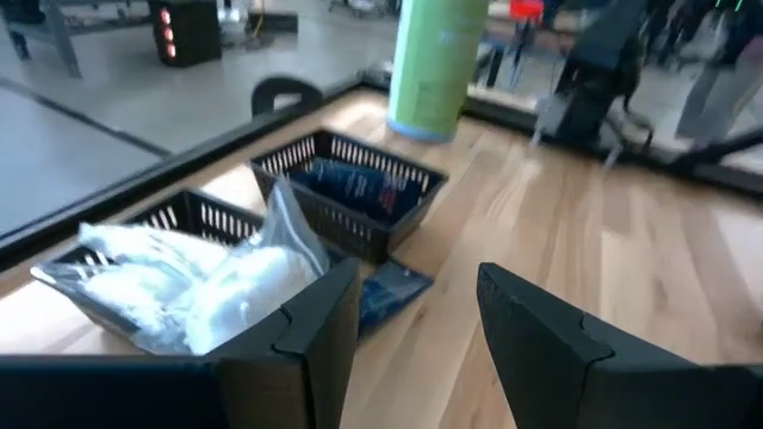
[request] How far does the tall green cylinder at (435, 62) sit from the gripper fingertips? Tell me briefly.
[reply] Roughly 16.9 inches.
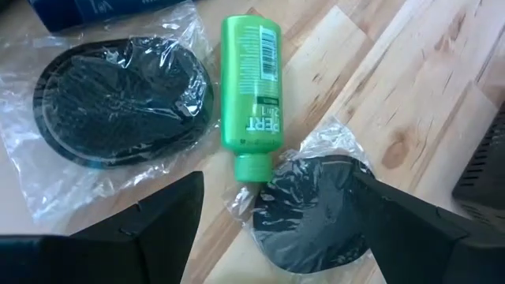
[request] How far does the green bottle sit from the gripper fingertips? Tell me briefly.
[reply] Roughly 2.4 inches.
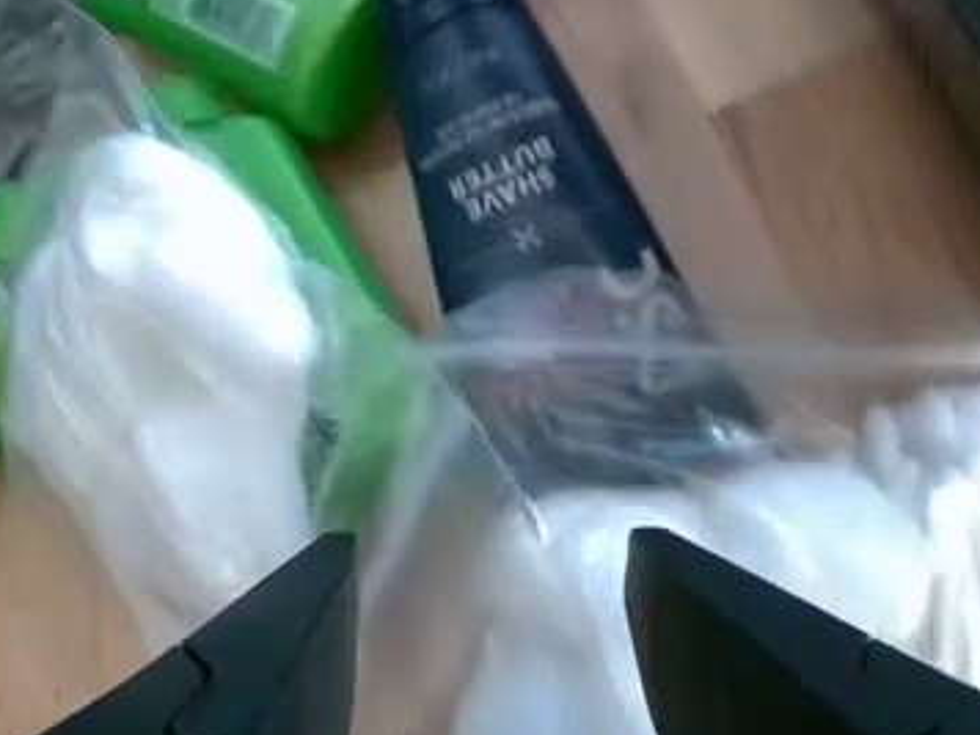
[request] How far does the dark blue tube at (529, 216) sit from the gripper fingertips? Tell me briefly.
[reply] Roughly 2.6 inches.
